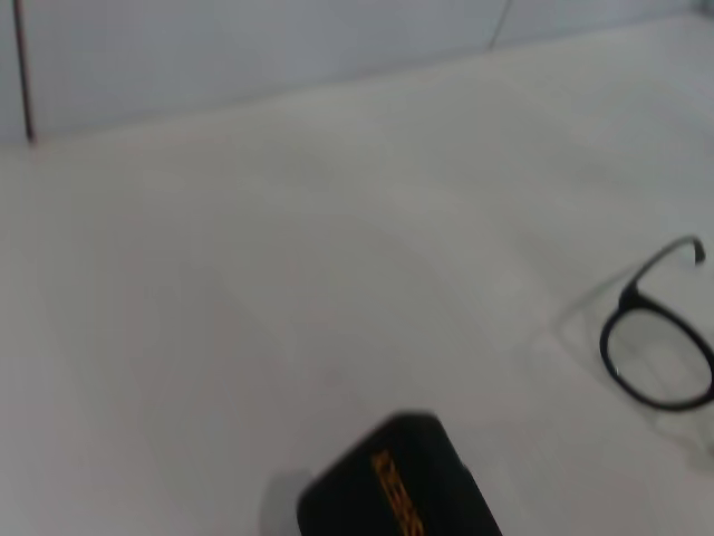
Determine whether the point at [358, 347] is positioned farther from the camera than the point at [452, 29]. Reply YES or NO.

NO

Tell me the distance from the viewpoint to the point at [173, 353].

345 millimetres

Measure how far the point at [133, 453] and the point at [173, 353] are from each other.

56 millimetres

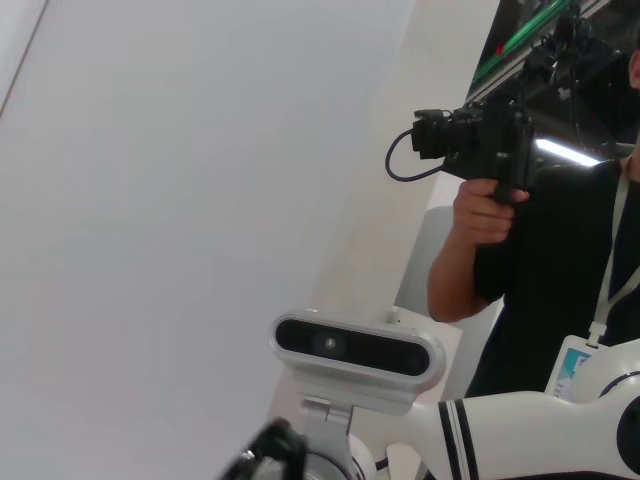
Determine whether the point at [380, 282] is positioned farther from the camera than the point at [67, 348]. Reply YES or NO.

YES

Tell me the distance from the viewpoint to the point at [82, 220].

652 millimetres

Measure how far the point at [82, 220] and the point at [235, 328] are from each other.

199 millimetres

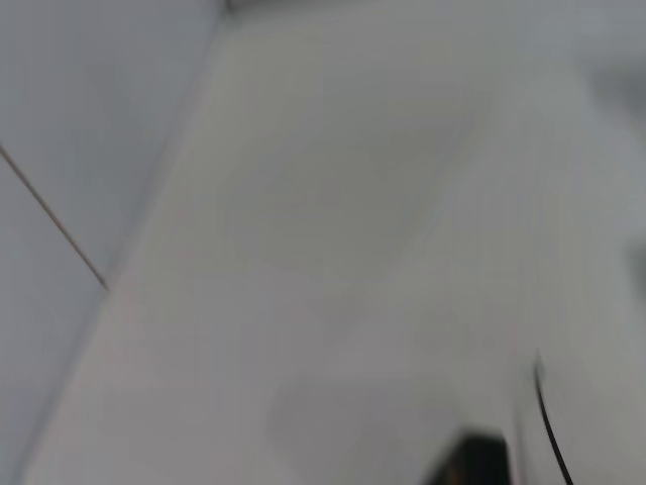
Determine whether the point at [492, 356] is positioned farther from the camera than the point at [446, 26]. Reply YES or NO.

NO

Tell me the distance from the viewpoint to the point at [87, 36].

441 millimetres

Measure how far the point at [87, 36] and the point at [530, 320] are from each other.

358 millimetres

